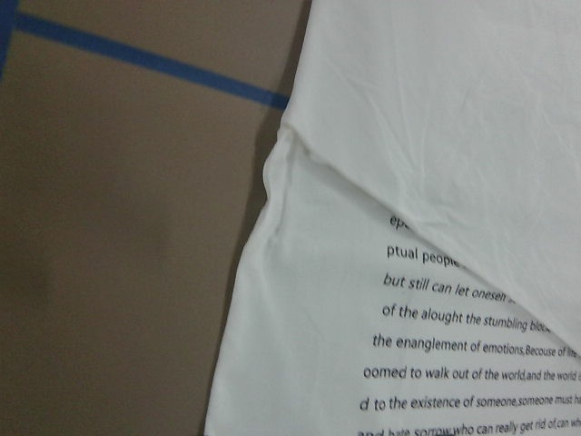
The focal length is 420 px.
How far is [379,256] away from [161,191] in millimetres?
155

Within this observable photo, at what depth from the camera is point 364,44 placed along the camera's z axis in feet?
0.972

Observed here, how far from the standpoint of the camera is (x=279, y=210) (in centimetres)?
26.2

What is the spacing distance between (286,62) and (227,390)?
20.4cm

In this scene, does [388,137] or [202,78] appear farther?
[388,137]

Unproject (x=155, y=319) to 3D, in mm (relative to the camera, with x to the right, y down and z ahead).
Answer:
(-74, 54, 230)

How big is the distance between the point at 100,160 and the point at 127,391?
122 mm

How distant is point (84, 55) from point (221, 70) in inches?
2.86

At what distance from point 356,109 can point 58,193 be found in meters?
0.190

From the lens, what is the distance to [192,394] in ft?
0.782

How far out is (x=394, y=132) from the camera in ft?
0.999

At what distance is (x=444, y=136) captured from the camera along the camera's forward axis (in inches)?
12.95

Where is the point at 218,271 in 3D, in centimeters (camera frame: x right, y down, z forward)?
(-4.2, 3.0, 24.7)

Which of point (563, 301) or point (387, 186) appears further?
point (563, 301)

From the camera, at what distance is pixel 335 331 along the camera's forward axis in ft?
0.919

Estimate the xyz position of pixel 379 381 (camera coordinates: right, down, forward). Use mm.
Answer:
(62, 113, 296)

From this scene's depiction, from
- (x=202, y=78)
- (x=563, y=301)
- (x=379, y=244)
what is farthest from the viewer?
(x=563, y=301)

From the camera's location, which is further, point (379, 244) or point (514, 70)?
point (514, 70)

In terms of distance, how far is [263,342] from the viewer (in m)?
0.256

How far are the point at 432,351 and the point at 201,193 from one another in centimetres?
21.1

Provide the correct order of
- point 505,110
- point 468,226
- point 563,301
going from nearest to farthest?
point 468,226 → point 505,110 → point 563,301

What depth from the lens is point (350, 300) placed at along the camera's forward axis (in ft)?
0.940

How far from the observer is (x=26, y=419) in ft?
0.663
